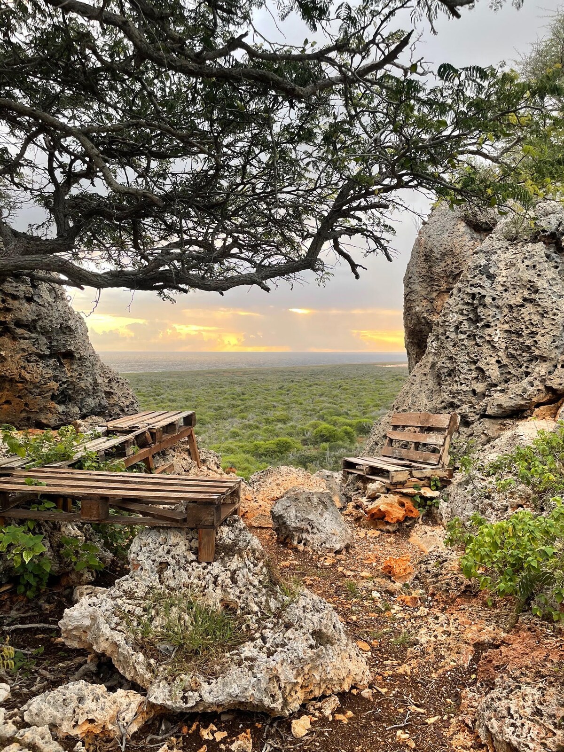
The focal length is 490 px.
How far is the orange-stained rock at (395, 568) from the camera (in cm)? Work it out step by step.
Edges: (381, 569), (414, 569)
True span: about 34.6 cm
Apparent span = 414 - 381 = 33 px
Depth = focal length * true span / apparent span = 490 * 34.6 / 33 = 513.8 cm
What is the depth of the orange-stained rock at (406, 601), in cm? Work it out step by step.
Edges: (396, 600), (419, 601)
True span: about 20.7 cm
Apparent span = sqrt((419 - 396)^2 + (601 - 600)^2) = 23 px
Depth = focal length * true span / apparent span = 490 * 20.7 / 23 = 441.0 cm
